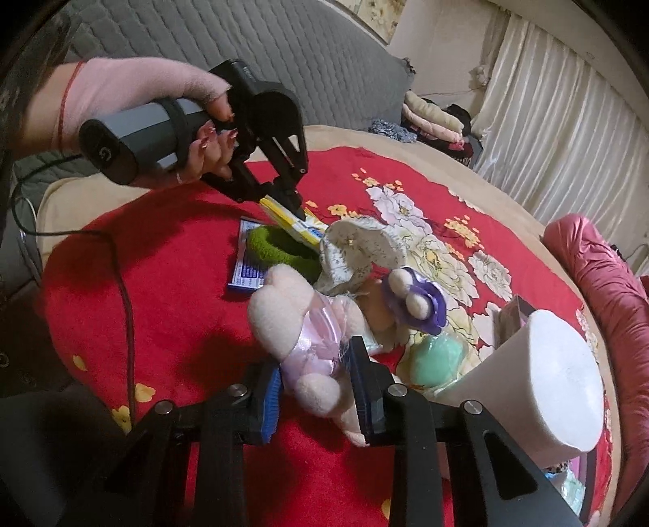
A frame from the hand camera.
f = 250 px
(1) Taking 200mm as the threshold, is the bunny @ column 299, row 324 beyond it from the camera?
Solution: no
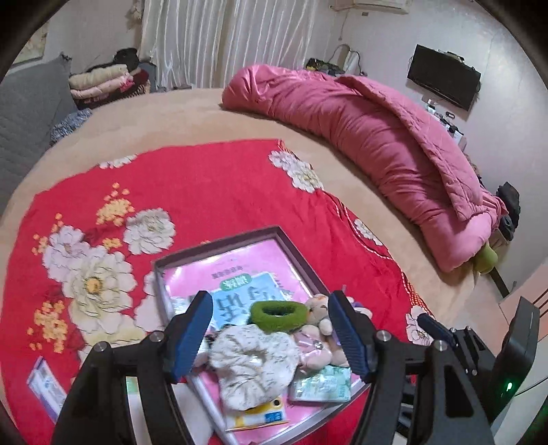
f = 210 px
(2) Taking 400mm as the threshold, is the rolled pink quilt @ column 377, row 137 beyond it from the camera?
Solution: yes
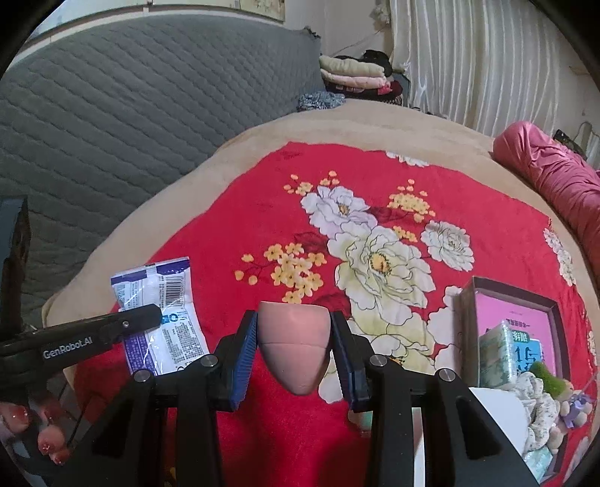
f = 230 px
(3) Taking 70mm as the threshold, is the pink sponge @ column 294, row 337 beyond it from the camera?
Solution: yes
